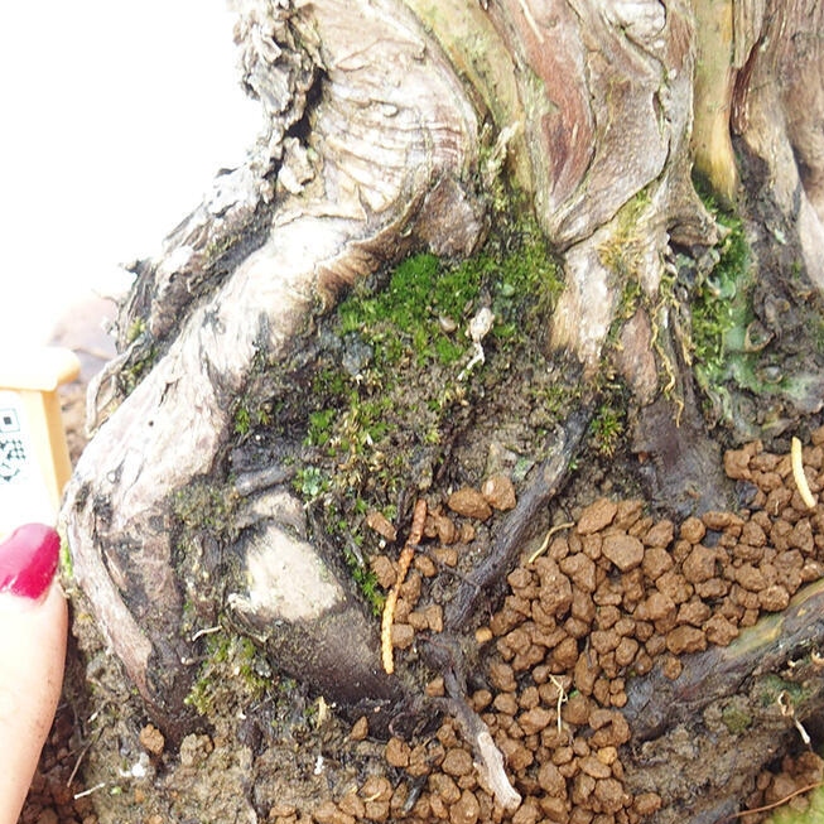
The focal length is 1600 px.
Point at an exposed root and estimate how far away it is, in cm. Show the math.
Location: (519, 521)
Edge pixels: (451, 630), (589, 408)
Apparent span = sqrt((589 - 451)^2 + (630 - 408)^2) = 261 px
Physical span ≈ 4.6 cm
Depth = focal length * physical span / apparent span = 1600 * 4.6 / 261 = 28.2 cm
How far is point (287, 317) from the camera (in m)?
0.271
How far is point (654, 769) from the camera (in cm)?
28.8
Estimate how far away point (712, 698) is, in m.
0.284
